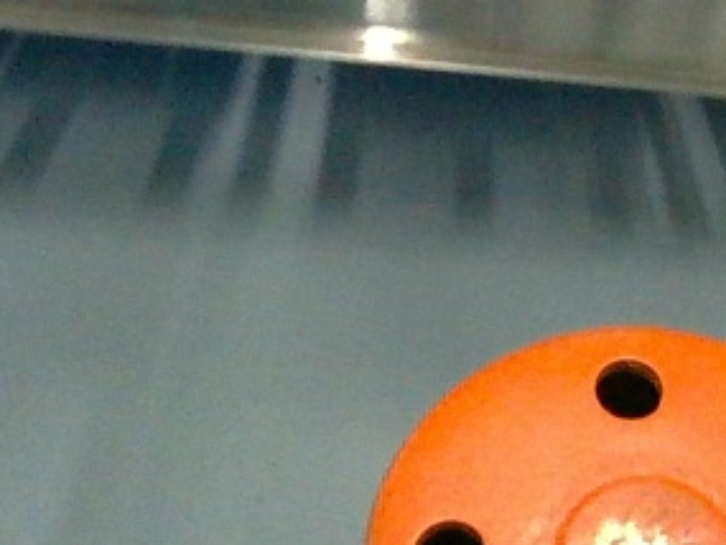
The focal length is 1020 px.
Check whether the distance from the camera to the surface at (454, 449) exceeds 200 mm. no
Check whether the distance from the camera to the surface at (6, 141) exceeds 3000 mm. no
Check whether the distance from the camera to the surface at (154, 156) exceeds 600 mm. yes
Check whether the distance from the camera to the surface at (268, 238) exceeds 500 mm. yes
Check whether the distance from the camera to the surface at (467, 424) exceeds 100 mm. no
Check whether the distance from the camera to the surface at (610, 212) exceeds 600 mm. yes
